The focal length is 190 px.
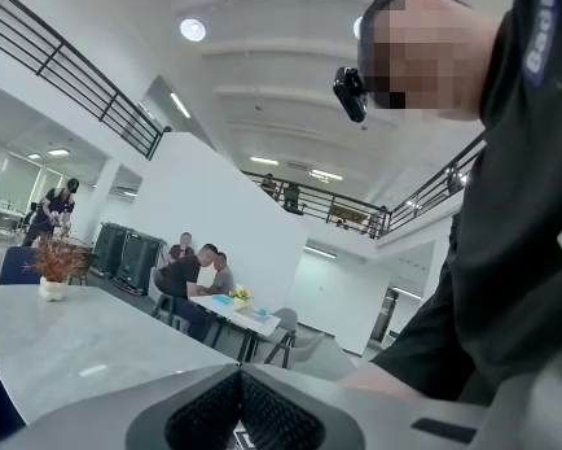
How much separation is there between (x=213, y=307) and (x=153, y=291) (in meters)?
0.793

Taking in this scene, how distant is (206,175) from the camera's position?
375.8 cm

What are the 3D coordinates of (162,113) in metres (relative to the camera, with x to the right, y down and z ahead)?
(-3.741, -4.004, 5.628)

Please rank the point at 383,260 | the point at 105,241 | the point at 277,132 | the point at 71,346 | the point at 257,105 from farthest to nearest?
1. the point at 277,132
2. the point at 257,105
3. the point at 383,260
4. the point at 105,241
5. the point at 71,346

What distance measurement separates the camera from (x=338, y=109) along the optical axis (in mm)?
5515

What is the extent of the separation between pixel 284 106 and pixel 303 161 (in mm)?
2478

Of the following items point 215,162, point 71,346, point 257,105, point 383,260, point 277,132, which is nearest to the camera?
point 71,346

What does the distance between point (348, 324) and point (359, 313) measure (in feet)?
1.462

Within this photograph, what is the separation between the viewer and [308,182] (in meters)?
8.768

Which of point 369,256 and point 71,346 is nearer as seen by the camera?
point 71,346

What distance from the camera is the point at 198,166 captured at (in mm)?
3849

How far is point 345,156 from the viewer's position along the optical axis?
7075 millimetres

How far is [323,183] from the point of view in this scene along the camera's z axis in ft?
28.126

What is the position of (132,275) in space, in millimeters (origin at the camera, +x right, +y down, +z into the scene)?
(-2389, 747, 2505)

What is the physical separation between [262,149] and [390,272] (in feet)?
21.319

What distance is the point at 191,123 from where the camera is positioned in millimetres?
6401

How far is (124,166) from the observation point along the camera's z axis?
3.434 meters

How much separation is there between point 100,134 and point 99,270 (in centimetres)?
264.7

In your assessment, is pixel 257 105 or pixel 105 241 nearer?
pixel 105 241

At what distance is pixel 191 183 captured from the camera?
3.722 m

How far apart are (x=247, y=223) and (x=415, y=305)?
6391mm

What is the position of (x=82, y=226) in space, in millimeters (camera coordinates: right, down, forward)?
(-3810, -185, 2637)

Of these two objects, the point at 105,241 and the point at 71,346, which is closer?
the point at 71,346
